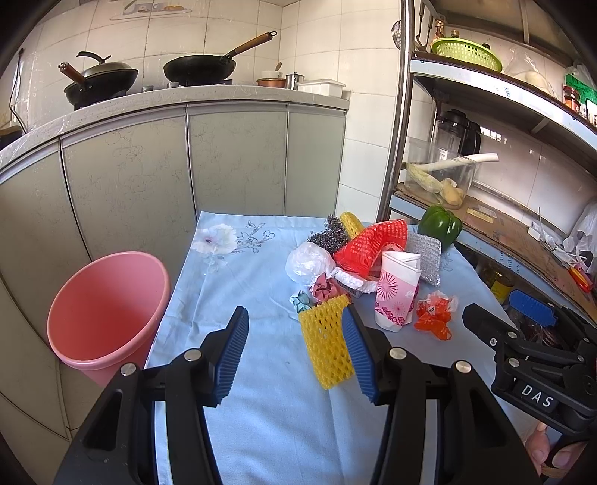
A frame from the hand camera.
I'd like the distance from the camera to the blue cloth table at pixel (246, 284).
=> 30 cm.
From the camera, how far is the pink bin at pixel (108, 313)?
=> I'd say 31 cm.
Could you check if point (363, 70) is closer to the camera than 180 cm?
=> yes
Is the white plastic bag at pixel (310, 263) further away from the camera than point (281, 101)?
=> no
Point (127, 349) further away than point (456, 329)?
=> no
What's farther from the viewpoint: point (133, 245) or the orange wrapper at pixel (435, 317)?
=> I'd go with point (133, 245).
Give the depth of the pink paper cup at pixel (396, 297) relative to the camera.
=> Roughly 23 cm.
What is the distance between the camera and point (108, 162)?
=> The camera is 43 cm from point (108, 162).
